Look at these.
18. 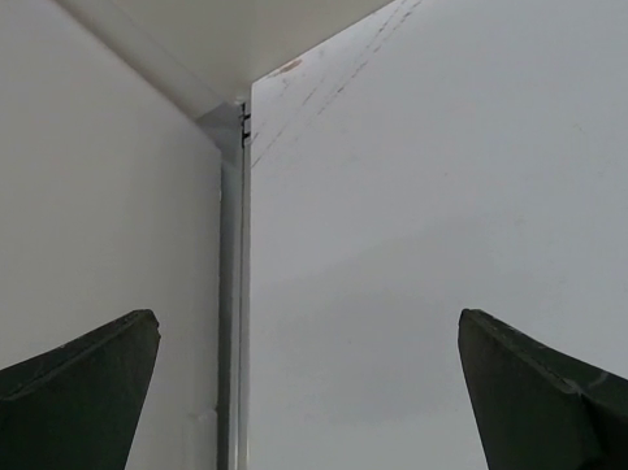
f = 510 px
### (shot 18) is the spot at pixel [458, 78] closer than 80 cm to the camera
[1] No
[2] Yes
[2] Yes

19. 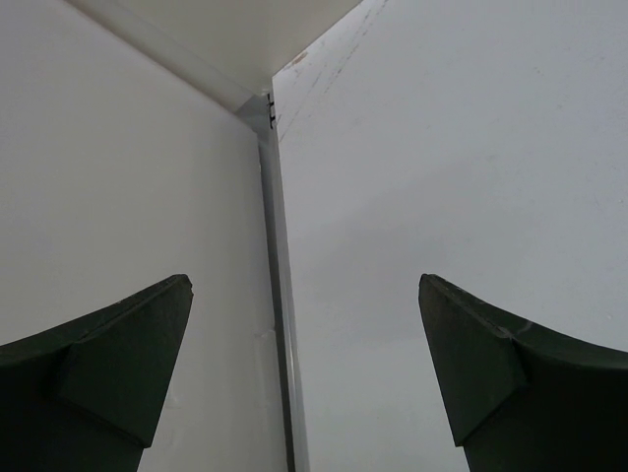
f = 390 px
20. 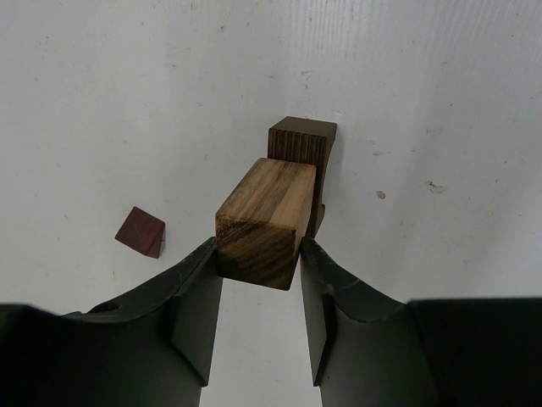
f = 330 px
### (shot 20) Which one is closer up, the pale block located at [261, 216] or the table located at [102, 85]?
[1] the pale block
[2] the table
[1] the pale block

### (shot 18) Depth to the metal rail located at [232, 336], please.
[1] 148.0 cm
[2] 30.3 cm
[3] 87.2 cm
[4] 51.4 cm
[4] 51.4 cm

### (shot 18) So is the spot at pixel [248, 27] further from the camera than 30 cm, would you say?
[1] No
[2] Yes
[2] Yes

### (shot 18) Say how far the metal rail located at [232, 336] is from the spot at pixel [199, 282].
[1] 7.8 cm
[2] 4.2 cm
[1] 7.8 cm

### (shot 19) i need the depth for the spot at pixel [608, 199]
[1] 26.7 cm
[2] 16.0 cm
[1] 26.7 cm

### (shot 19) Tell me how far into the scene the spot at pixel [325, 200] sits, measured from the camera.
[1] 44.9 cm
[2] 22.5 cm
[1] 44.9 cm

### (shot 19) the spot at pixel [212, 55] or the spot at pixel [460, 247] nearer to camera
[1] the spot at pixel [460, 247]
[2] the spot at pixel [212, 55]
[1] the spot at pixel [460, 247]

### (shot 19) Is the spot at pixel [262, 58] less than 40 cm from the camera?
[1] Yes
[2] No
[2] No

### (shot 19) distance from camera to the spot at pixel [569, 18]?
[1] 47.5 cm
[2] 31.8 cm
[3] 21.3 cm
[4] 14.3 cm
[2] 31.8 cm

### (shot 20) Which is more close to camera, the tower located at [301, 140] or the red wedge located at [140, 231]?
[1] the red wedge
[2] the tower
[2] the tower

